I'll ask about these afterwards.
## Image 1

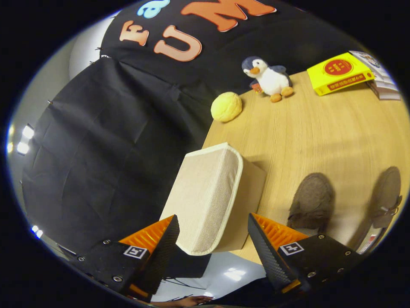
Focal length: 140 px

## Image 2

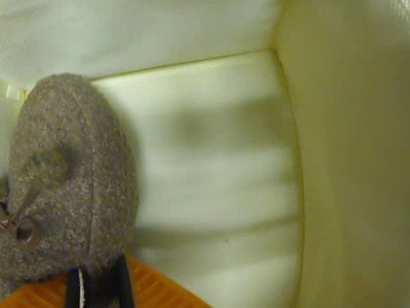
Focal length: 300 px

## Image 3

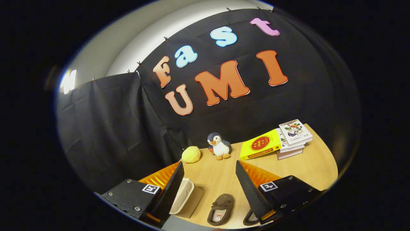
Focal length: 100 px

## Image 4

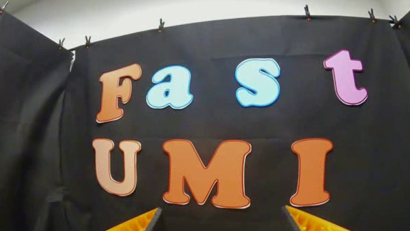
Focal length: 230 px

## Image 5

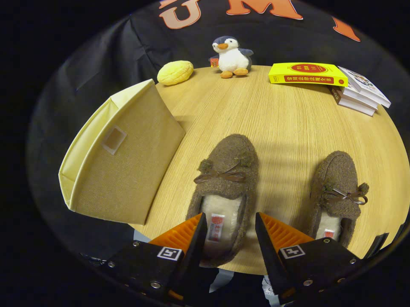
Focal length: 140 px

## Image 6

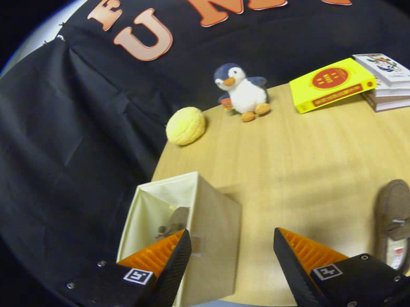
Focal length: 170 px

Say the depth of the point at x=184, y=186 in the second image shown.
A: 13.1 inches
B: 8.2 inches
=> B
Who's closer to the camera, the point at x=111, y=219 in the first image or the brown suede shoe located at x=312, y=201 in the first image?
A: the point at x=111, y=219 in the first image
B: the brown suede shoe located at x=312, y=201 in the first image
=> B
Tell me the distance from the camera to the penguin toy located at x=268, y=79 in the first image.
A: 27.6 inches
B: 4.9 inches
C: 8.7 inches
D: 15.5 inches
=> D
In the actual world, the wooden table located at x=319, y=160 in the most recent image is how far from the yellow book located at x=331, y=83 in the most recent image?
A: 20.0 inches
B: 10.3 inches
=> B
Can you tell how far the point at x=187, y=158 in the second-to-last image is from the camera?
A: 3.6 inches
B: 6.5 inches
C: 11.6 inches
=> C
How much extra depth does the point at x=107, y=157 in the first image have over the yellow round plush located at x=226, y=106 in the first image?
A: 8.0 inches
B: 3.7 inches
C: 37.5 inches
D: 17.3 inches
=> A
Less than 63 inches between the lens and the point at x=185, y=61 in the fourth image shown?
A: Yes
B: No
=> A
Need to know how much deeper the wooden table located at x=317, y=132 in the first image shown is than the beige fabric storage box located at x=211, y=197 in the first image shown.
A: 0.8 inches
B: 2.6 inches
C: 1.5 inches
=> C
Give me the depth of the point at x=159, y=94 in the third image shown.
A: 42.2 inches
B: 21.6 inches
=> A
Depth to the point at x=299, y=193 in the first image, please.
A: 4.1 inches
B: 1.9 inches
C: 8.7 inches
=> C
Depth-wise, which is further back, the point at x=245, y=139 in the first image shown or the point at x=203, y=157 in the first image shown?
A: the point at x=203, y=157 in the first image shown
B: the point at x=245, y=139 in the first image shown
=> B
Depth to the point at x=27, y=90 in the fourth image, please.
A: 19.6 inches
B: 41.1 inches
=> B
